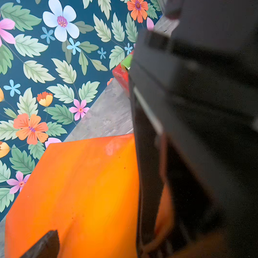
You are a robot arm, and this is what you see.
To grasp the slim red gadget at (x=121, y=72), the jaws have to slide left.
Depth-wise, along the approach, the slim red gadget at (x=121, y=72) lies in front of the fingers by 23.3 cm.
